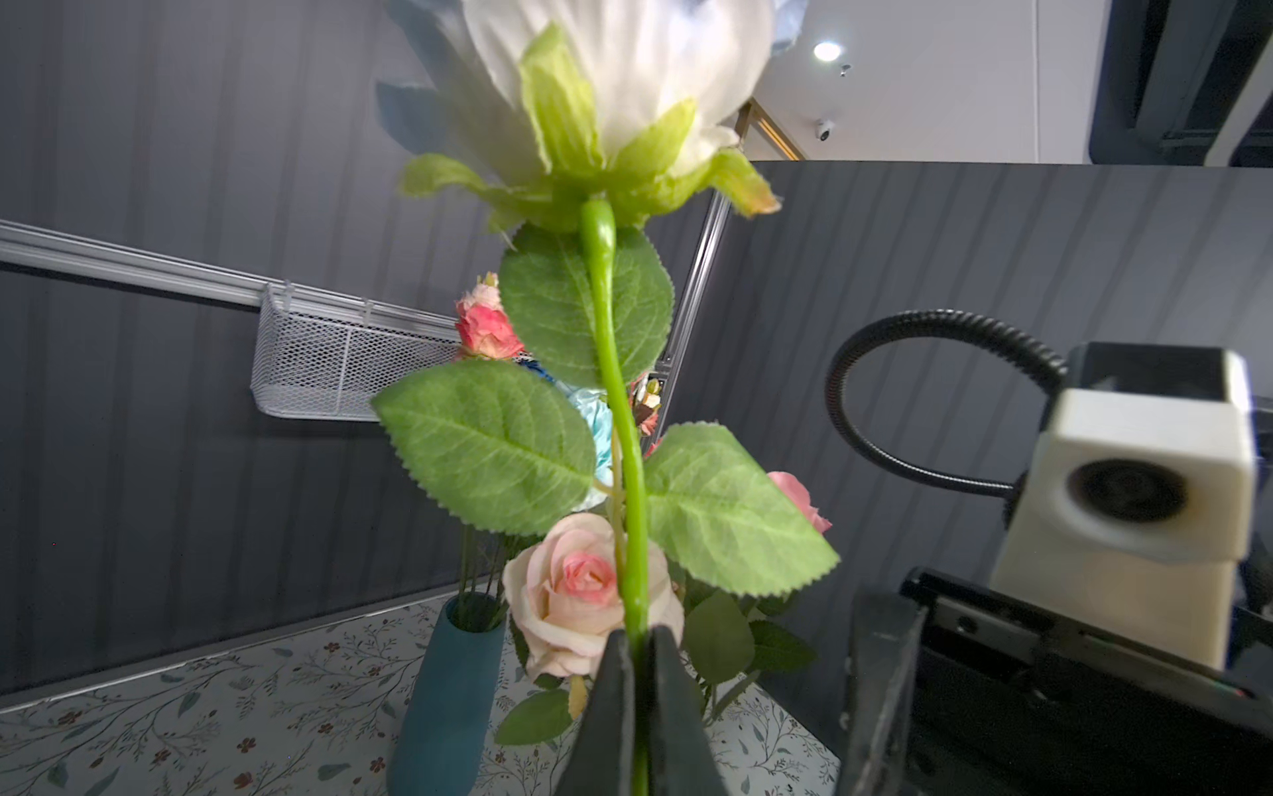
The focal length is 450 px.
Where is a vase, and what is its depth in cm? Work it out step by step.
Pixel: (435, 761)
Edges: (411, 692), (489, 716)
Apparent size = √((489 - 411)² + (716 - 692)²) = 82 px
True size ≈ 8.7 cm
Depth = focal length × true size / apparent size = 450 × 8.7 / 82 = 47.7 cm
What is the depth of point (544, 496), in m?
0.09
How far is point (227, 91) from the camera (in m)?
0.46
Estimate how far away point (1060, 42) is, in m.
1.86
